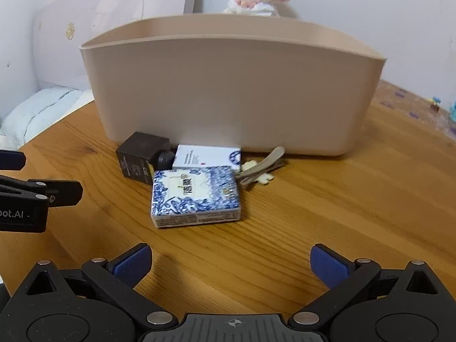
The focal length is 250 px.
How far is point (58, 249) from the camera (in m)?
0.162
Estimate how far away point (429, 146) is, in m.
0.300
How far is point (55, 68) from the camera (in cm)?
106.7
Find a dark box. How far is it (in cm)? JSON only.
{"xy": [140, 150], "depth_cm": 20.1}
